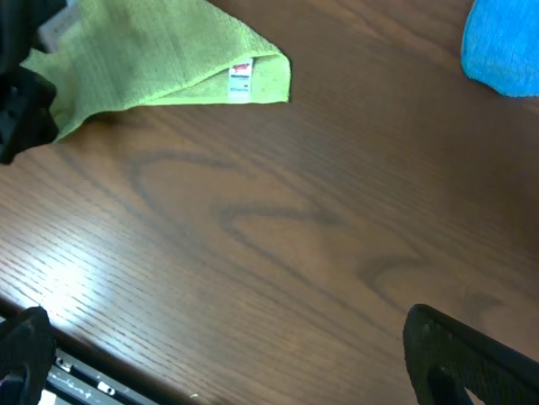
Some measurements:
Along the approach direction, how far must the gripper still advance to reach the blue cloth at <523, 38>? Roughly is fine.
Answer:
~31 cm.
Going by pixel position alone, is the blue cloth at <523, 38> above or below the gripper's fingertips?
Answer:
Above.
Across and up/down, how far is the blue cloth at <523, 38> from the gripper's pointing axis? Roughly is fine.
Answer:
29 cm to the right; 7 cm up.
